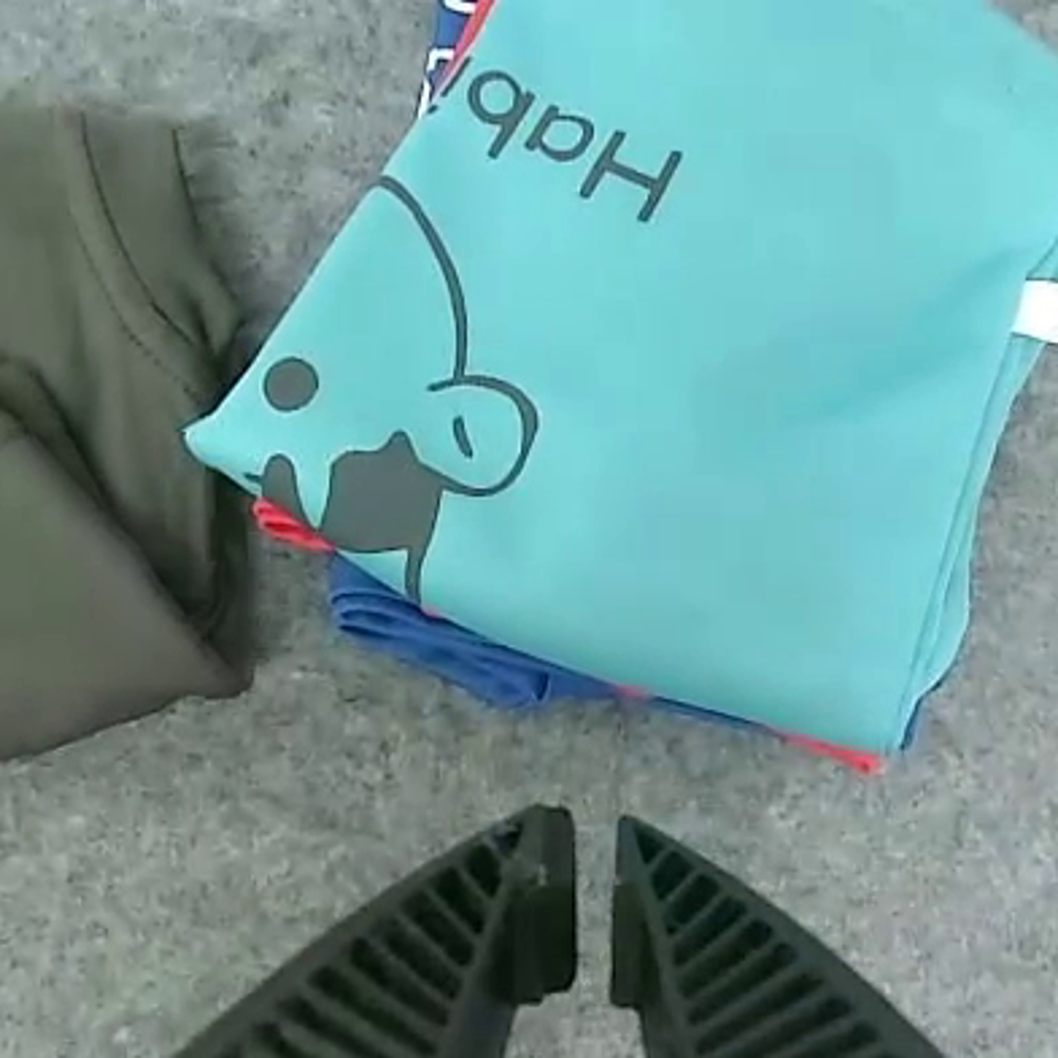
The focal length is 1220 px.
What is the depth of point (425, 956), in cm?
11.0
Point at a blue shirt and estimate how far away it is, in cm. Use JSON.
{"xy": [435, 646], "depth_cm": 27.2}
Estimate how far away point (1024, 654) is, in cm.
32.0
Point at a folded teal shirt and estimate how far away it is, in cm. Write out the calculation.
Location: (692, 354)
Edge pixels: (360, 199), (993, 455)
Apparent size = √((993 - 360)² + (455 - 199)²) = 683 px
Actual size ≈ 13.4 cm
Distance from the camera = focal length · actual size / apparent size = 1220 · 13.4 / 683 = 23.9 cm
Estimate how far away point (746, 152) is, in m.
0.249
